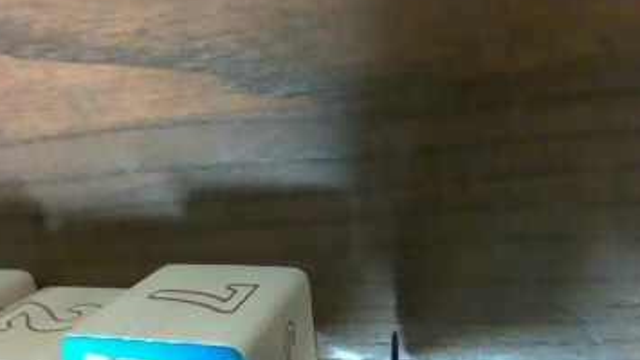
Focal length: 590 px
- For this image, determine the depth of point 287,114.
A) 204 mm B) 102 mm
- B)
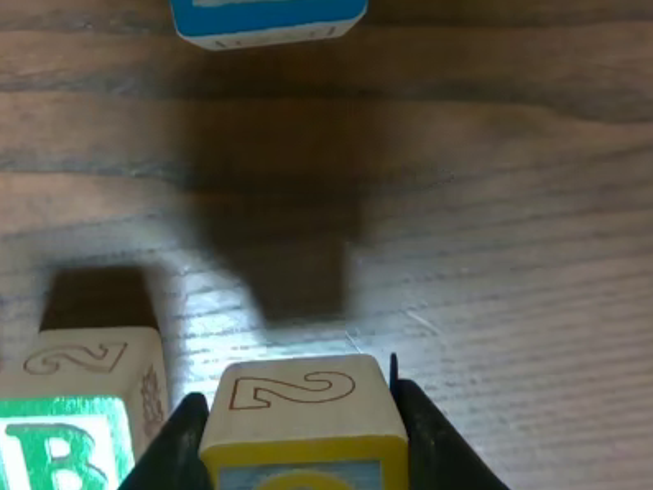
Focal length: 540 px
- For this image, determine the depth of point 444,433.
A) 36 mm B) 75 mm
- B)
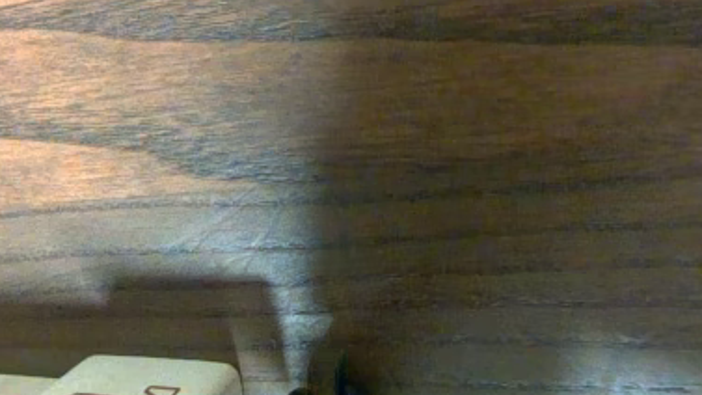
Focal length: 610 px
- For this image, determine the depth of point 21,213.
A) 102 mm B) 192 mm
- A)
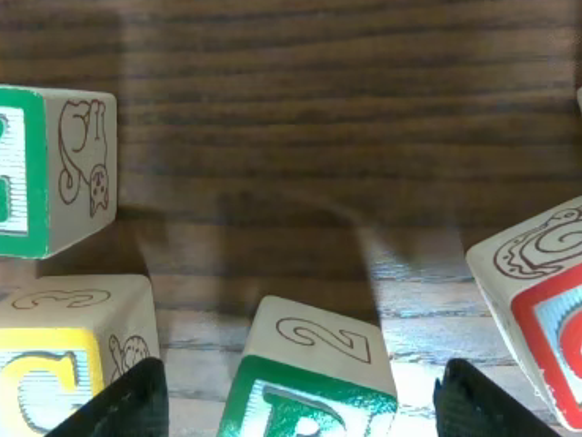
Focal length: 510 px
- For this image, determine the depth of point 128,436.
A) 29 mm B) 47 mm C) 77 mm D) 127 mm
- C)
